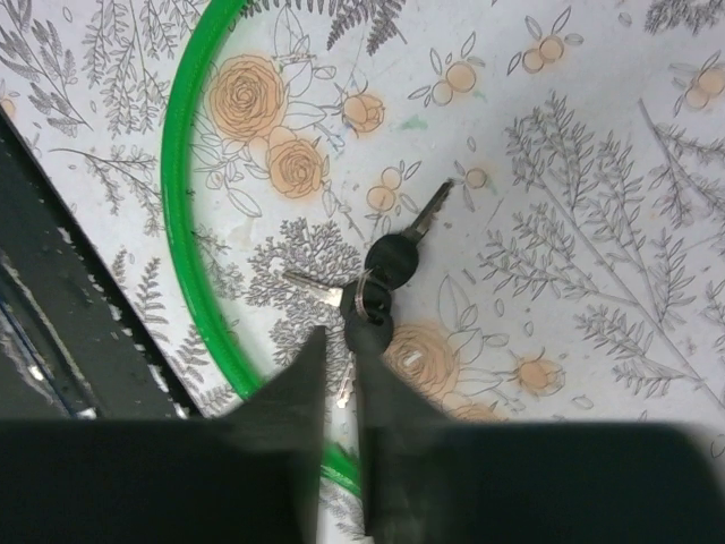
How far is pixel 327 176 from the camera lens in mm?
226

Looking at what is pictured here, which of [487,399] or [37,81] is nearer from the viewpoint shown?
[487,399]

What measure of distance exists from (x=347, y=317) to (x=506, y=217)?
0.083 m

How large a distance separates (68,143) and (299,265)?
14.1 cm

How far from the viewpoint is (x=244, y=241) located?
23.7cm

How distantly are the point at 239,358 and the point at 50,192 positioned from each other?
0.470 feet

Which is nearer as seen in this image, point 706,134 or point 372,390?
point 372,390

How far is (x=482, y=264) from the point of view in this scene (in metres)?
0.217

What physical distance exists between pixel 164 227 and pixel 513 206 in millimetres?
168

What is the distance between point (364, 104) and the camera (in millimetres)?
219

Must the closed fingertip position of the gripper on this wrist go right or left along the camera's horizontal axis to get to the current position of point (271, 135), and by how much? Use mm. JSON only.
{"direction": "left", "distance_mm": 36}

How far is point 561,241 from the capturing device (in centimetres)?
21.0

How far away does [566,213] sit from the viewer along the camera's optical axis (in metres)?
0.208

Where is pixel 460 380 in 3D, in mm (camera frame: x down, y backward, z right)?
(49, -225, 44)

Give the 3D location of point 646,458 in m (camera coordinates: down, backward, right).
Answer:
(0.012, -0.033, 0.019)

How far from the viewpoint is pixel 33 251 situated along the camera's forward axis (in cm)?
26.1

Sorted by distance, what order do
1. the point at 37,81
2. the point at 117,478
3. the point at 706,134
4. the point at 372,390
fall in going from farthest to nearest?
the point at 37,81, the point at 706,134, the point at 372,390, the point at 117,478

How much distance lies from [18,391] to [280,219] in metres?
0.187

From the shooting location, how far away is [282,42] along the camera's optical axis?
0.731ft

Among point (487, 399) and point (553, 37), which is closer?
point (553, 37)

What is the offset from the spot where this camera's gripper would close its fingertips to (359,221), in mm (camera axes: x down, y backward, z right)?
(-43, -76, 5)

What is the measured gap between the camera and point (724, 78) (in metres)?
0.192

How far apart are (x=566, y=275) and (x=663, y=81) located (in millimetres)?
84

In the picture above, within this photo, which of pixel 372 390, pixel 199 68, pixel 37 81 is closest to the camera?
pixel 372 390

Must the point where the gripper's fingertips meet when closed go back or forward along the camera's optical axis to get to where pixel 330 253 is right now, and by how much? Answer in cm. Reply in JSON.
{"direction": "forward", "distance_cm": 8.1}

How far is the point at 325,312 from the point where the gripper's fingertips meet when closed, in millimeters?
85

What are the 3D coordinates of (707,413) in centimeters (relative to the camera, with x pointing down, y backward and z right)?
(5.9, -20.7, 14.3)
